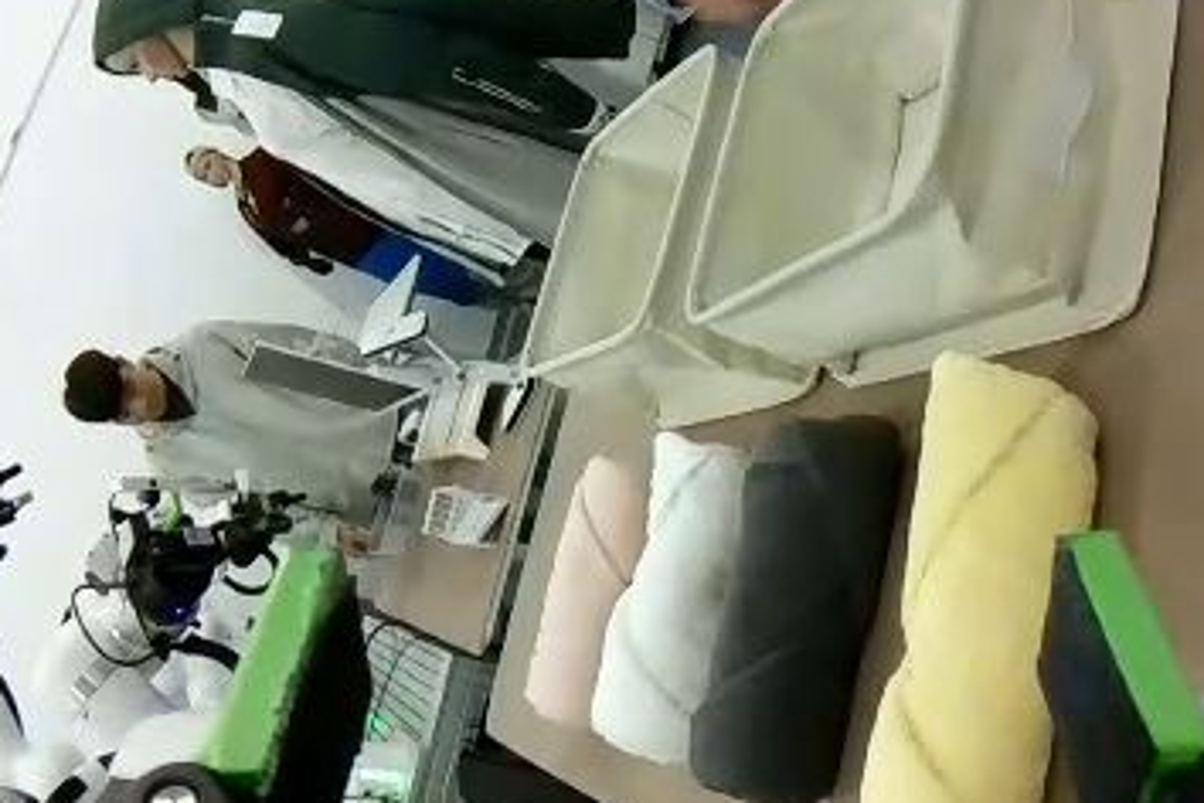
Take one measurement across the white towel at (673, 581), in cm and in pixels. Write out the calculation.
Physical span ≈ 20.4 cm
Edges: (637, 753), (702, 447)
Apparent span = √((702 − 637)² + (753 − 447)²) = 313 px
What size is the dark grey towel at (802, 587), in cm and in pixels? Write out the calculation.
Physical span ≈ 21.2 cm
Edges: (756, 799), (839, 421)
Apparent span = √((839 − 756)² + (799 − 421)²) = 387 px
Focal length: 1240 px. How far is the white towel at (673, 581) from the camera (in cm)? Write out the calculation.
Distance = focal length × physical span / apparent span = 1240 × 20.4 / 313 = 80.8 cm
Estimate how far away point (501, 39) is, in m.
2.145
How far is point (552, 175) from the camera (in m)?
2.138
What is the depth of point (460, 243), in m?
2.255
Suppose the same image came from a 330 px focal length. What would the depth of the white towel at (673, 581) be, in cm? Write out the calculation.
Distance = focal length × physical span / apparent span = 330 × 20.4 / 313 = 21.5 cm
